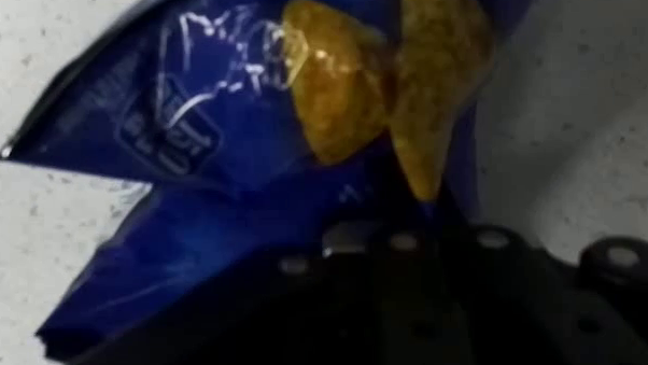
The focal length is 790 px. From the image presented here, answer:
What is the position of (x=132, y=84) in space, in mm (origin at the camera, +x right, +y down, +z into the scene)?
(-36, -18, 144)

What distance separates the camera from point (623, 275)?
0.391 feet

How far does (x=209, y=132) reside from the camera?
0.145 meters

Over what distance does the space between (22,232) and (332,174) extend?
0.122m

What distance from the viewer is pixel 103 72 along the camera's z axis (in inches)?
5.64

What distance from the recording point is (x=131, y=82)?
0.474 ft

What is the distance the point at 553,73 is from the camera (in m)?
0.212

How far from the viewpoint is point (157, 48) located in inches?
5.66

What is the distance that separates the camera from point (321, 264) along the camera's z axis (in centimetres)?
12.2

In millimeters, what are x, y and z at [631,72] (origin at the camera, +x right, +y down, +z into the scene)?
(80, -29, 212)

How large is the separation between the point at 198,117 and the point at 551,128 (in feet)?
0.362

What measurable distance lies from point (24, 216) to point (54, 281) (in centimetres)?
2.2

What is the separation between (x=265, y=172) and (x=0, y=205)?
0.377ft

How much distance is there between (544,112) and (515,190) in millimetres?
23

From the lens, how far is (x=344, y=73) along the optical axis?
13.6cm

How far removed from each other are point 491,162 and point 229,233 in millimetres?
97

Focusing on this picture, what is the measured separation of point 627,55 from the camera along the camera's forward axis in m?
0.210

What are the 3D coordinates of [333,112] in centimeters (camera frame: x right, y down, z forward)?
(0.1, -1.2, 13.9)
